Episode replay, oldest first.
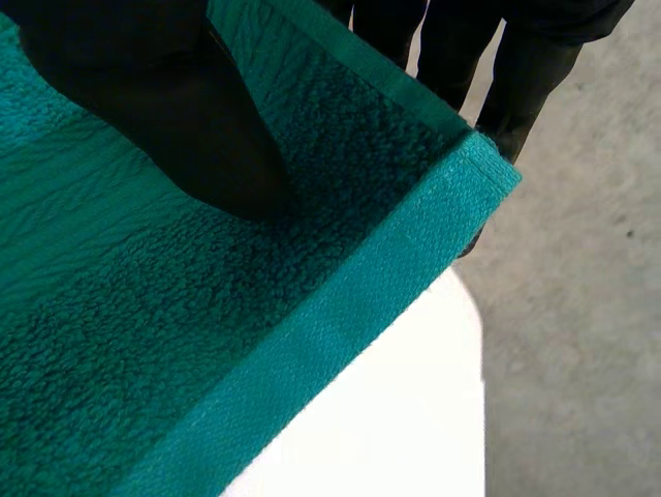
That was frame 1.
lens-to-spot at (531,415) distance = 62.8 cm
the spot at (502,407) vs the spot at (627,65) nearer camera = the spot at (627,65)
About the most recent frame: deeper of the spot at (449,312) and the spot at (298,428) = the spot at (449,312)
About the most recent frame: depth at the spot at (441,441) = 30.2 cm
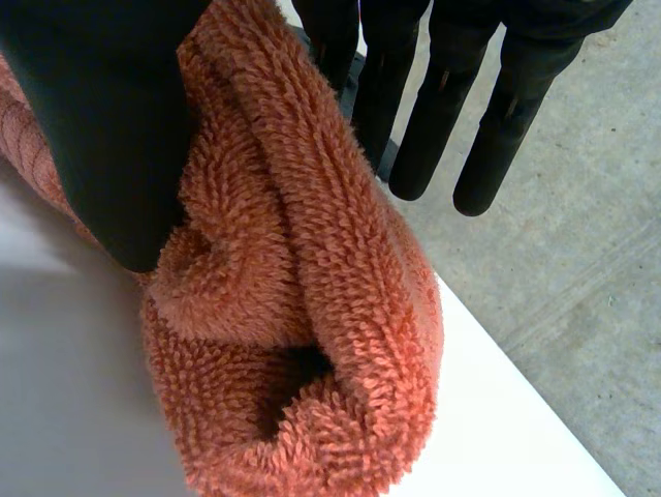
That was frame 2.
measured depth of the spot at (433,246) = 67.4 cm
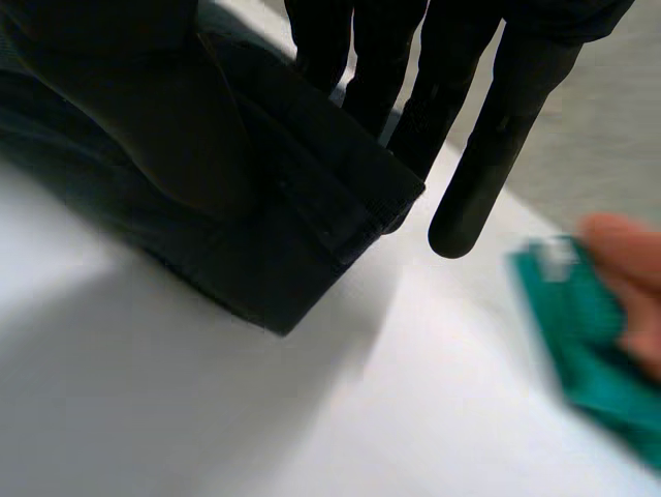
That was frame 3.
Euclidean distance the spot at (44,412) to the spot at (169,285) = 5.5 cm
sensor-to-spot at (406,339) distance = 19.8 cm
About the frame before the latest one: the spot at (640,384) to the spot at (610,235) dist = 18.7 cm
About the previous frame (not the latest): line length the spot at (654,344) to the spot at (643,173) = 22.0 cm
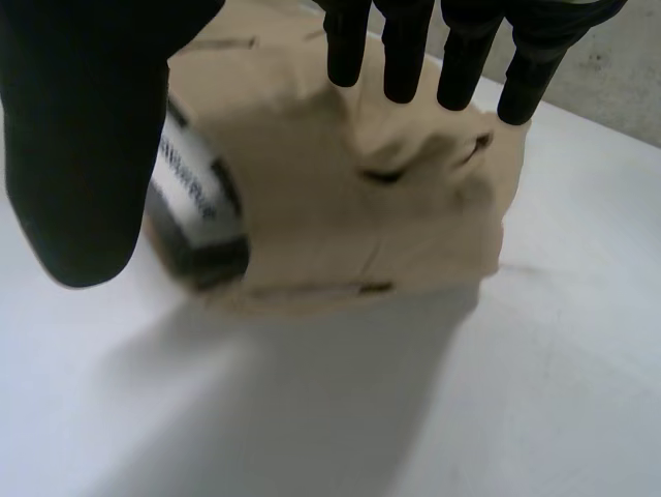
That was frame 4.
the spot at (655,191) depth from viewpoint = 40.2 cm
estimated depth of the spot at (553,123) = 52.2 cm
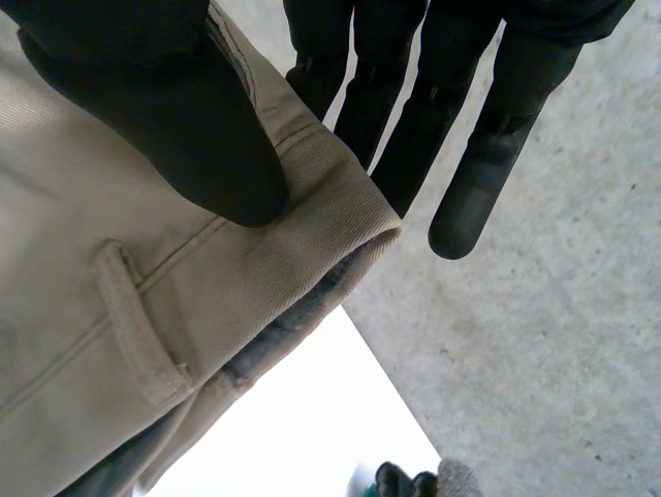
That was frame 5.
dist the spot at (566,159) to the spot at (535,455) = 43.9 cm
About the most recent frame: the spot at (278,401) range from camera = 44.4 cm
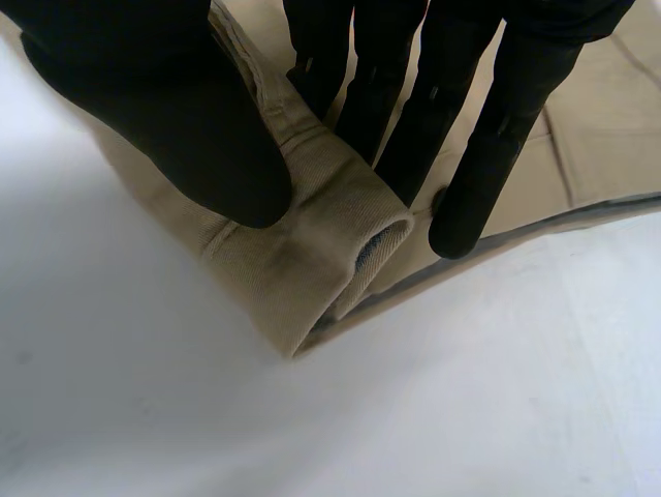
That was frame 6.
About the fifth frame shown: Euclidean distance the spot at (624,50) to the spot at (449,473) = 54.4 cm
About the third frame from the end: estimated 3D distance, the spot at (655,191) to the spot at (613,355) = 30.2 cm
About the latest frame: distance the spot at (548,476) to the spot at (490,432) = 3.6 cm
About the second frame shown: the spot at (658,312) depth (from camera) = 49.3 cm
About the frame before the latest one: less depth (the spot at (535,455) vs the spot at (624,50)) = the spot at (624,50)
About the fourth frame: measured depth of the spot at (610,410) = 16.7 cm
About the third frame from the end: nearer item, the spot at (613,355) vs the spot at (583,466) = the spot at (583,466)
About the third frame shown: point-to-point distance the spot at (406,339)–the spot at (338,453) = 7.6 cm
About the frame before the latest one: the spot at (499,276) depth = 60.0 cm
